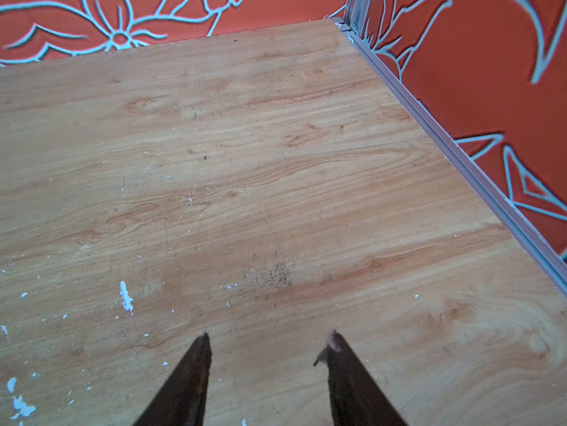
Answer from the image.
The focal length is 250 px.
* **viewer distance to point x=440, y=327:** 222 mm
* **point x=326, y=280 depth value:** 235 mm
* **shallower of point x=405, y=303 and point x=191, y=358:** Point x=191, y=358
